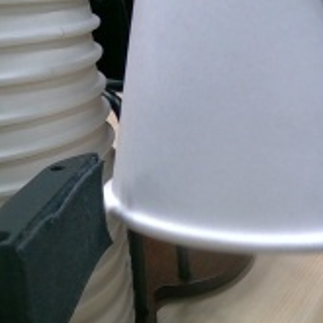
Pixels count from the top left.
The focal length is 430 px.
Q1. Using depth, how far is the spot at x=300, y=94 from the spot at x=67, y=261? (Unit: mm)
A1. 57 mm.

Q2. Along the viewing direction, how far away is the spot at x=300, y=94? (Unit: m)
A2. 0.086 m.

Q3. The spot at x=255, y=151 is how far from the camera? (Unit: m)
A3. 0.090 m.

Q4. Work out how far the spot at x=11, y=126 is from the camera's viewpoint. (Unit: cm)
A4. 14.9 cm.

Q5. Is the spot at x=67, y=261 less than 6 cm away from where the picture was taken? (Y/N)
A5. N.

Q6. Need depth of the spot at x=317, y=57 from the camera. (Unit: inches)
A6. 3.3 in.

